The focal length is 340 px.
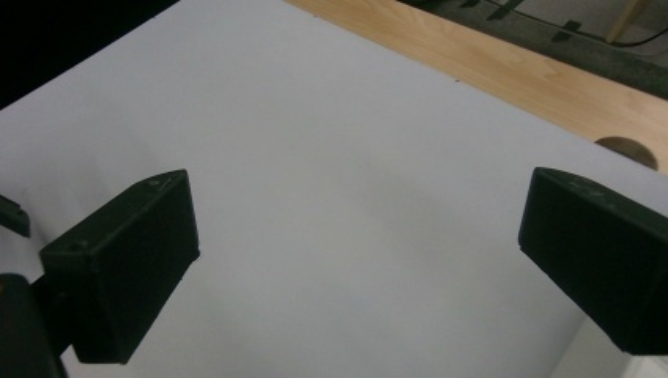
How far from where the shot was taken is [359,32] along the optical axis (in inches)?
16.83

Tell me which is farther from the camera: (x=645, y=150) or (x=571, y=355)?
(x=645, y=150)

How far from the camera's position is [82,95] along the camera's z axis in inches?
16.19

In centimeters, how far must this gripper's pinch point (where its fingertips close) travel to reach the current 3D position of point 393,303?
14.6

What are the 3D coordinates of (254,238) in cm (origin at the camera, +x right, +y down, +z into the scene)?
(-6.4, 4.0, 27.7)

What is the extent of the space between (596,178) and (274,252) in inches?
9.96

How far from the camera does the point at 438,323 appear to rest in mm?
223

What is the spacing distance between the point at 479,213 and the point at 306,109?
190 millimetres

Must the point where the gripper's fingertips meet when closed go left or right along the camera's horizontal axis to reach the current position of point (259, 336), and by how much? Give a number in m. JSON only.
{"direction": "left", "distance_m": 0.060}

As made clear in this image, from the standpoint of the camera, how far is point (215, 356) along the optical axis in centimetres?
23.4

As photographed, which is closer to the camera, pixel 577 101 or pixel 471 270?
pixel 471 270

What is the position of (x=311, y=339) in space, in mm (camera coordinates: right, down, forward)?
(-15, 102, 230)

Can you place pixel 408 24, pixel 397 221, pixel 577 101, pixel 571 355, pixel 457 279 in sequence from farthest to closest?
pixel 408 24 > pixel 577 101 > pixel 397 221 > pixel 457 279 > pixel 571 355

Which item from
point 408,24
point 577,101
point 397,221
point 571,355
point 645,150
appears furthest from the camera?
point 408,24

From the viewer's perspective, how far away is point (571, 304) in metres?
0.217

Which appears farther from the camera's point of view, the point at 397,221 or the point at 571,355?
the point at 397,221

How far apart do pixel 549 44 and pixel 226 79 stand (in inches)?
53.93

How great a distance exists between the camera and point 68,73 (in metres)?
0.443

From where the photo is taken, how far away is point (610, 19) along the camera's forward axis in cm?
130.6

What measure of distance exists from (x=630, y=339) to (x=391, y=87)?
0.307 metres

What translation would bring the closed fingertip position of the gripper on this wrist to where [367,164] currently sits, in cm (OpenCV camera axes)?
(2.1, -2.8, 18.6)

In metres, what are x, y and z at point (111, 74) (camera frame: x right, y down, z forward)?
(-0.278, -0.142, 0.425)

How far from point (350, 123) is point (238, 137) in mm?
111

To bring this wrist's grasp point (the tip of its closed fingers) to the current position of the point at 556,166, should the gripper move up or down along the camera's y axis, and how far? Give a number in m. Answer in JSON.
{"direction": "up", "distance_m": 0.024}

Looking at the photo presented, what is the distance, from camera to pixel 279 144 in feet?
1.069

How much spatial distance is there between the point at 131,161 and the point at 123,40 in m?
0.232

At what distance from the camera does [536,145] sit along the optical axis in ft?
0.927
